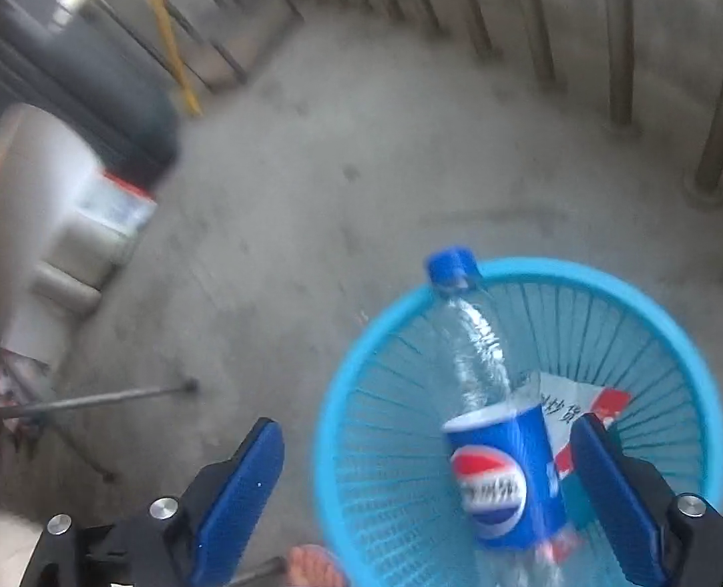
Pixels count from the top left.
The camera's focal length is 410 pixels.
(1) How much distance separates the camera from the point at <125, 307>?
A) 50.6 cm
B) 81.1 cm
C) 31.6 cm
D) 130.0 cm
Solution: B)
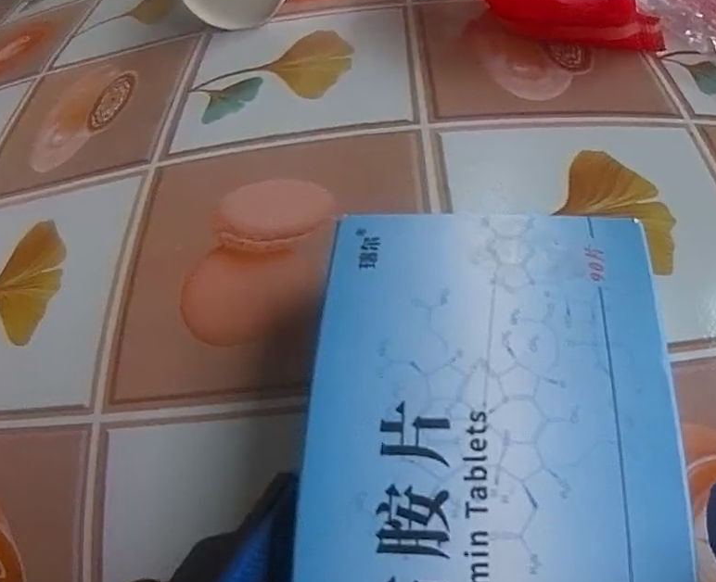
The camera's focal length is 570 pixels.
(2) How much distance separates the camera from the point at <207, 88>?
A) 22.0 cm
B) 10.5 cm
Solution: A)
